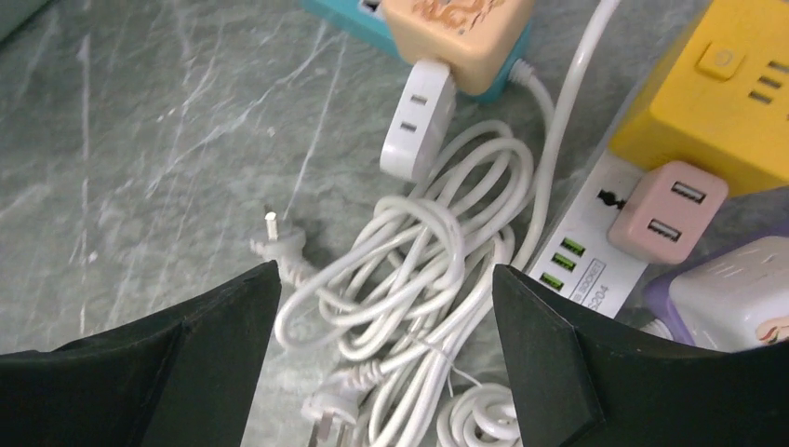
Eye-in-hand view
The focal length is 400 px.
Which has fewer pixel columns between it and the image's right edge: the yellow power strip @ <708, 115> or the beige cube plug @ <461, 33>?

the yellow power strip

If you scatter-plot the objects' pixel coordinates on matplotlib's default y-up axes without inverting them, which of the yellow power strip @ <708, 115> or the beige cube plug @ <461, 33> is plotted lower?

the beige cube plug

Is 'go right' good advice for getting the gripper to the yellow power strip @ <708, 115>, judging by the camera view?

yes

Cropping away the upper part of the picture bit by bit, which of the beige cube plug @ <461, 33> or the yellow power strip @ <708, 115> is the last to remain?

the yellow power strip

